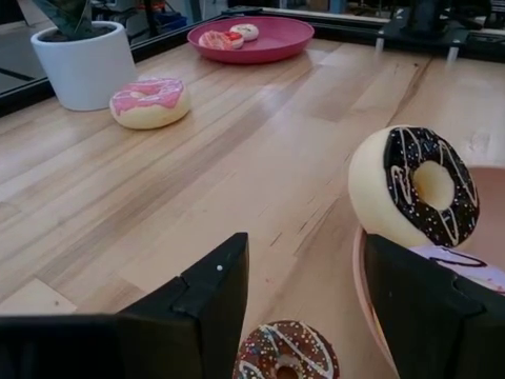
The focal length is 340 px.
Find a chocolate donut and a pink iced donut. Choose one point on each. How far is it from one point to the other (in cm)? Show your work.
Chocolate donut: at (420, 217), depth ≈ 18.0 cm
Pink iced donut: at (149, 104), depth ≈ 33.5 cm
Gap in the image plane ≈ 22.5 cm
Depth gap = 33.5 - 18.0 = 15.5 cm
Straight-line distance = √(gap in the image plane² + depth gap²) = √(22.5² + 15.5²) = 27.3 cm
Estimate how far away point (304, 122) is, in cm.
35.5
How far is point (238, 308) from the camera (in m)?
0.09
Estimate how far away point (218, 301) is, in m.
0.07
